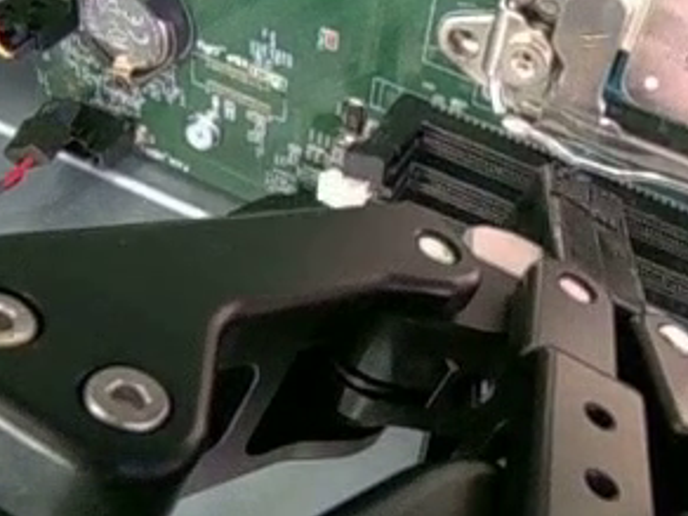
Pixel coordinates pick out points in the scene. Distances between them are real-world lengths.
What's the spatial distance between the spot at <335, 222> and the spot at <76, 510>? Just about 5.1 cm.
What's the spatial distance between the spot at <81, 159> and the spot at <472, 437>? Just about 14.7 cm.
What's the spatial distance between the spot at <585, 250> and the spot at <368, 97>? Just about 6.2 cm.
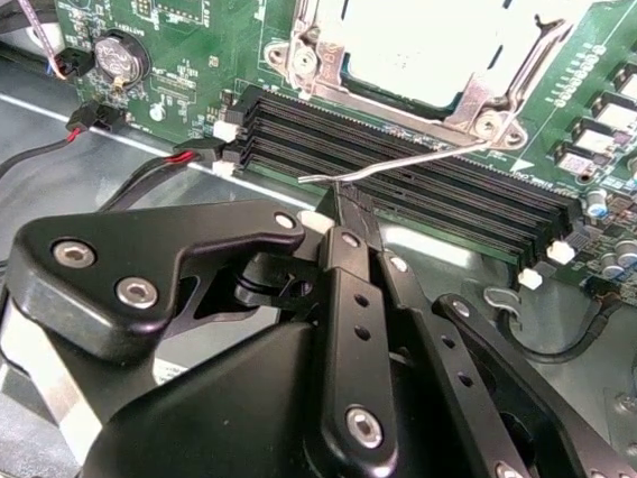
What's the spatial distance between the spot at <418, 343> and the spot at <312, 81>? Just about 11.0 cm.
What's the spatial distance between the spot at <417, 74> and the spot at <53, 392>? Just about 13.8 cm.
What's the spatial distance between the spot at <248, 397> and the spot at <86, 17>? Just about 18.1 cm.
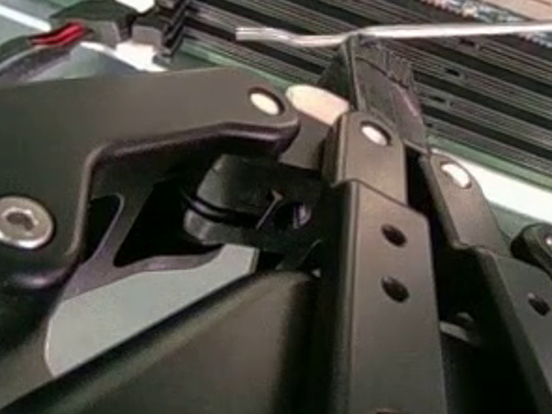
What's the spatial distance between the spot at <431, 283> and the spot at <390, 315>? Just about 1.2 cm.
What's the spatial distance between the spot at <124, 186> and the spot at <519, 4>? Just about 9.9 cm.
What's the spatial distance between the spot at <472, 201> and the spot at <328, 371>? Just about 6.0 cm.
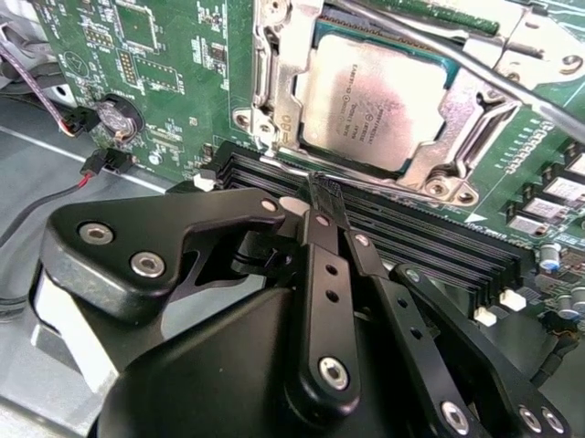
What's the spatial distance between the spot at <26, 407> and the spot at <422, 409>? Just about 15.1 cm.
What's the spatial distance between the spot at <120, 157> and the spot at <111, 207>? Just about 13.9 cm.
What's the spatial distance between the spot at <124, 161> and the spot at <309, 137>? Just about 12.2 cm.
